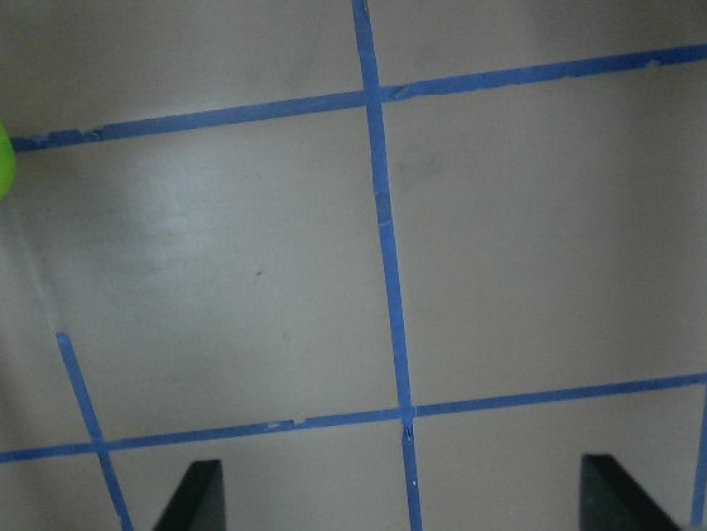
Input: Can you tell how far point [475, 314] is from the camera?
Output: 42.3 cm.
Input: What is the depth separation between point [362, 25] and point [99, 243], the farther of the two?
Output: 5.3 cm.
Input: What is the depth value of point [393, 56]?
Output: 35.6 cm.
